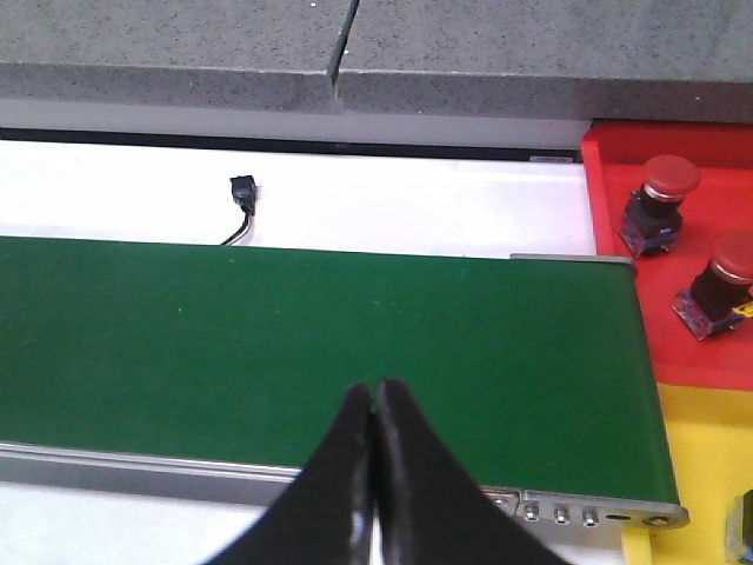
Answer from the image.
From this vantage point, how far off is the yellow tray seen at 710,423 (inches)? Reply in plain English. -> That's 14.6 in.
From the jaws, how far left or right is the yellow tray seen at 710,423 (inches)? Reply in plain English. -> It comes to 8.2 in to the right.
Determine if the end effector, advanced 20 in along its pointing direction, would still be short of the red button seen at 671,175. Reply YES or NO. -> NO.
Am I, at my fingertips, closer than 20 in to the red tray seen at 718,361? Reply YES or NO. -> YES.
Relative to the gripper, how far over to the left or right is the red button seen at 671,175 (inches)? Reply in plain English. -> I'd say 8.0 in to the right.
